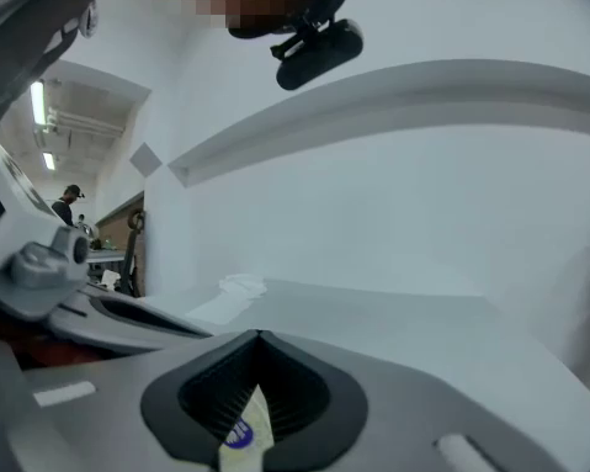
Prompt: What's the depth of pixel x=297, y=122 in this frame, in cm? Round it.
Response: 81 centimetres

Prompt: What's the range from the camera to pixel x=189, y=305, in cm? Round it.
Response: 48 centimetres

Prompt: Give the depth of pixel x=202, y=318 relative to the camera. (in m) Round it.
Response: 0.40 metres

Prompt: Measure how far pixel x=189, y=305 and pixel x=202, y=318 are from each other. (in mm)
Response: 115 millimetres

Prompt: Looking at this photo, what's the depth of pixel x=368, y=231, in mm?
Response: 688 millimetres

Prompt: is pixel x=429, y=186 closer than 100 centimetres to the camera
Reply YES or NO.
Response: YES

